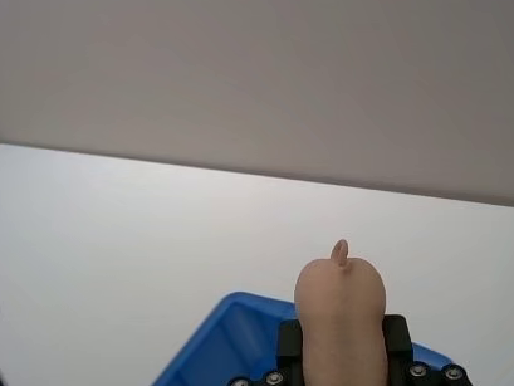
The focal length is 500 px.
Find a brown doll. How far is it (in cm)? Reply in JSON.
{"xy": [339, 294], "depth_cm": 16.4}
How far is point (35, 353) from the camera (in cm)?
46.7
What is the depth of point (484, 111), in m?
0.43
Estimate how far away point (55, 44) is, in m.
0.64
